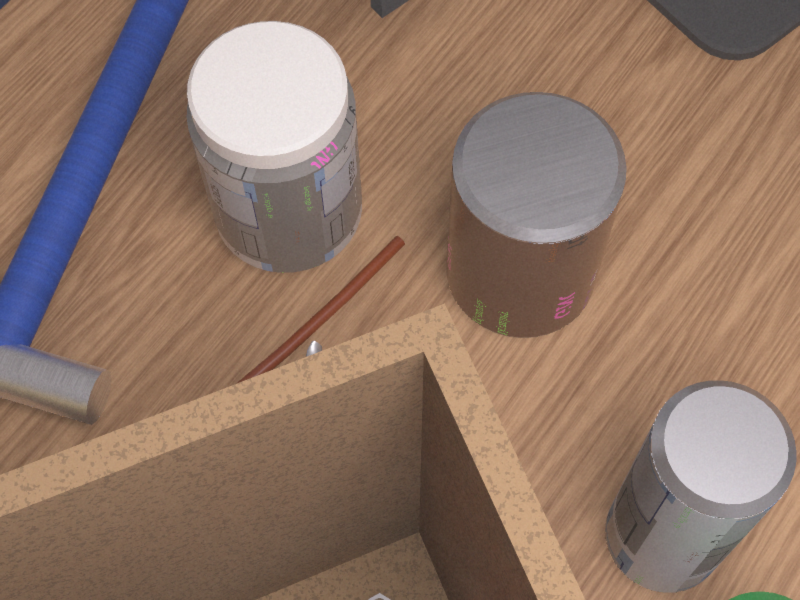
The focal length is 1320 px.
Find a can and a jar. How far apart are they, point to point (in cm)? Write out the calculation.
Can: pixel (531, 212), depth ≈ 54.7 cm
Jar: pixel (277, 145), depth ≈ 55.5 cm
Offset in the image plane ≈ 11.0 cm
Depth offset = 55.5 - 54.7 = 0.8 cm
Total distance = √(offset in the image plane² + depth offset²) = √(11.0² + 0.8²) = 11.0 cm
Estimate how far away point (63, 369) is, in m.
0.610
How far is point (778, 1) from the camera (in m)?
0.713
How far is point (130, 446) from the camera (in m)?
0.391
